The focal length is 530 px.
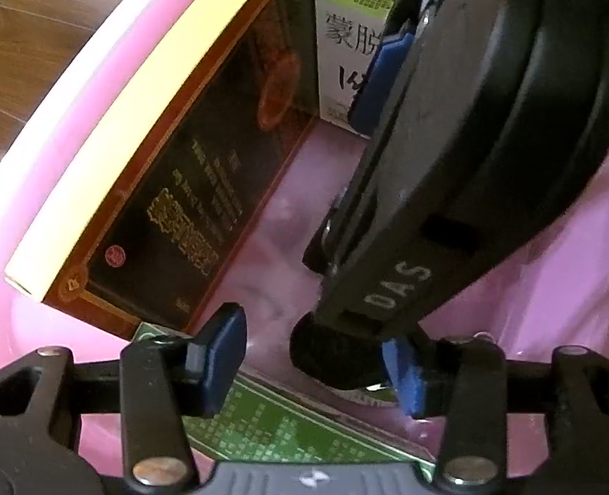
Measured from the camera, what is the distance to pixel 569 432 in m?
0.068

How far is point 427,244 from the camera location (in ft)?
0.226

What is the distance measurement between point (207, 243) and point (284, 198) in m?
0.057

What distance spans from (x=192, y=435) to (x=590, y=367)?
12.6cm

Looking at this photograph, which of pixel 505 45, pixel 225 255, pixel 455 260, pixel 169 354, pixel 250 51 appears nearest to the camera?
pixel 505 45

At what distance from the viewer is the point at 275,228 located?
243mm

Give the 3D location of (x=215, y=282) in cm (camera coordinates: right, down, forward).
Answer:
(-3.8, 1.5, 22.4)

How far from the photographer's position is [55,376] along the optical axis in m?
0.086

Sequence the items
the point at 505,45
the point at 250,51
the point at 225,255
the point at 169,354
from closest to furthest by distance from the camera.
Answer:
the point at 505,45
the point at 169,354
the point at 250,51
the point at 225,255

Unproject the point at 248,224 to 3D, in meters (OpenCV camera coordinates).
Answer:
(-0.024, -0.010, 0.231)

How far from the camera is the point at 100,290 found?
14.4 cm

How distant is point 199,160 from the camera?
167mm

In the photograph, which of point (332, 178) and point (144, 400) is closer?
point (144, 400)

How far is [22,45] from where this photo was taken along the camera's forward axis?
592mm

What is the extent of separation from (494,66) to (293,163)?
7.91 inches

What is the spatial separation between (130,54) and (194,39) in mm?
20

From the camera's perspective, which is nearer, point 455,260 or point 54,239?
point 455,260

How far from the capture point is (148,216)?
0.502ft

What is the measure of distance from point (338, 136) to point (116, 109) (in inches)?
5.22

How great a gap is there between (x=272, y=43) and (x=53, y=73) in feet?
1.665

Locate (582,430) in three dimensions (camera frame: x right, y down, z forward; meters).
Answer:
(0.040, 0.028, 0.067)

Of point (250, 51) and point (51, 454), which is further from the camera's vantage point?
point (250, 51)

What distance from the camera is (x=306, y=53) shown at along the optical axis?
0.663 ft
